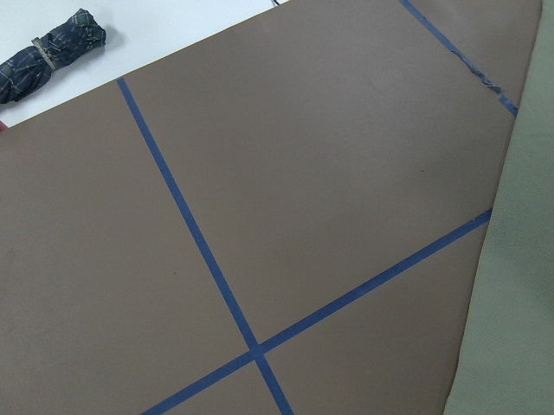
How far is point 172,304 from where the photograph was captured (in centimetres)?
41.6

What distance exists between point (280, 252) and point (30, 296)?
27.0 centimetres

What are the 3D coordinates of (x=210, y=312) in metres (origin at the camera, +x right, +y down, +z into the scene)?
(-0.068, 0.105, 0.410)

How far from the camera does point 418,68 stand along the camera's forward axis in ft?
1.698

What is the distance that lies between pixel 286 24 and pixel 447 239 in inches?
14.21

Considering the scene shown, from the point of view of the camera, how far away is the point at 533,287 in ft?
1.315

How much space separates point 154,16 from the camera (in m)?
0.718

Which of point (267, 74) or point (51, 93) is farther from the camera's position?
point (51, 93)

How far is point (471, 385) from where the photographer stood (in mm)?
369

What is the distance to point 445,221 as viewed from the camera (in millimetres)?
435

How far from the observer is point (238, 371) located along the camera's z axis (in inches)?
15.23

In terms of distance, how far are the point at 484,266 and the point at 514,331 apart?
0.067m

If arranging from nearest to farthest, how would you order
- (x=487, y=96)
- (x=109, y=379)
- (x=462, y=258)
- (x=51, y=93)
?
(x=109, y=379)
(x=462, y=258)
(x=487, y=96)
(x=51, y=93)

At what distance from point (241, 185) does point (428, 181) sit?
0.212 meters

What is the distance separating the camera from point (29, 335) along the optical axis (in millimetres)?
412

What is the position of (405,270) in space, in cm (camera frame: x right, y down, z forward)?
(13.2, 6.2, 41.6)

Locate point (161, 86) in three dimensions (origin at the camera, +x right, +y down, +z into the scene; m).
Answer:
(-0.153, -0.164, 0.531)

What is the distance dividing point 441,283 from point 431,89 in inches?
9.68

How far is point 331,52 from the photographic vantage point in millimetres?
537

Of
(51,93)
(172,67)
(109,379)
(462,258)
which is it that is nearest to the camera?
(109,379)

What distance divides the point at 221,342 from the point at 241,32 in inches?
16.24

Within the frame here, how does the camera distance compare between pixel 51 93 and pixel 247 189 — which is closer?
pixel 247 189
